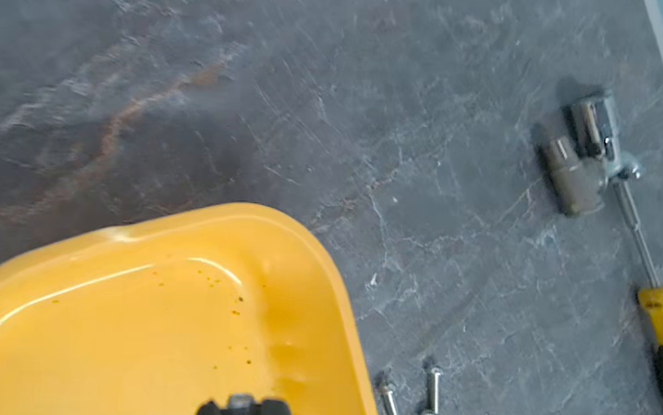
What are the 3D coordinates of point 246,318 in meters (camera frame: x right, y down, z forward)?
(-0.045, 0.051, 0.281)

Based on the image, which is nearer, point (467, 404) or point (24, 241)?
point (24, 241)

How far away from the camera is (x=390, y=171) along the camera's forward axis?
1.151 feet

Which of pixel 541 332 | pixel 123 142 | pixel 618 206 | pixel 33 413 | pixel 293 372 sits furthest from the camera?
pixel 618 206

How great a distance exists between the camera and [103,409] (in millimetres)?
238

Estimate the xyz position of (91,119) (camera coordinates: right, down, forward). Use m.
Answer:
(-0.116, -0.039, 0.245)

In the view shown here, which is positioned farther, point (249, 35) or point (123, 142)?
point (249, 35)

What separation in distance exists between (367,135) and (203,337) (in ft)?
0.49

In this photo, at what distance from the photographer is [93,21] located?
0.25m

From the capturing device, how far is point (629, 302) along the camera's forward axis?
1.543 feet

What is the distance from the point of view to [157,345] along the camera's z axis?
25.4 cm

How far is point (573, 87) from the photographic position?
47.0 centimetres

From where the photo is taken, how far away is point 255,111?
29.9 centimetres

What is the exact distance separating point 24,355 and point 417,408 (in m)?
0.22

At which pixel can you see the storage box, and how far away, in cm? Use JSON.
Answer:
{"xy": [37, 400], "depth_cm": 22.3}

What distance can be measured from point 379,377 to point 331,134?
0.426 ft

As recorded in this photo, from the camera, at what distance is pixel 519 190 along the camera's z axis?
1.367 feet

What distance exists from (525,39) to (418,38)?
0.11 metres

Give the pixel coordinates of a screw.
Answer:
(240,403)
